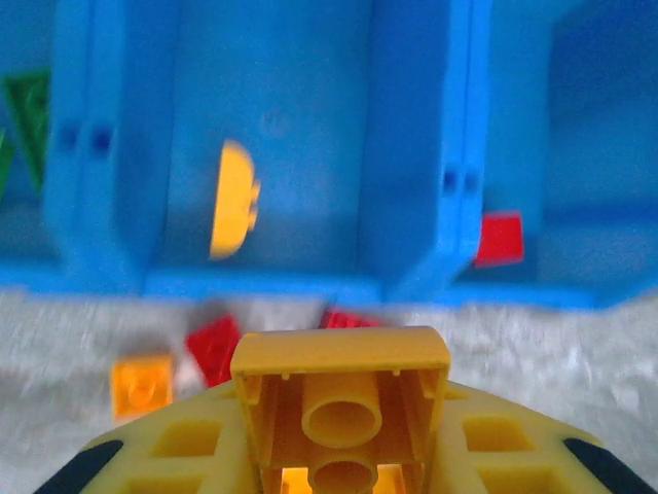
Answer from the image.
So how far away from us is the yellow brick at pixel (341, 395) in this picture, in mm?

approx. 63mm

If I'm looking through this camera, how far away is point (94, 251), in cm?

approx. 15.8cm

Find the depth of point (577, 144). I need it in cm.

approx. 29.1cm

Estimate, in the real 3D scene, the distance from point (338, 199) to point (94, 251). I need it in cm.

approx. 16.0cm

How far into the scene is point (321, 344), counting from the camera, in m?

approx. 0.064m

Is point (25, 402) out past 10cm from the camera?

yep

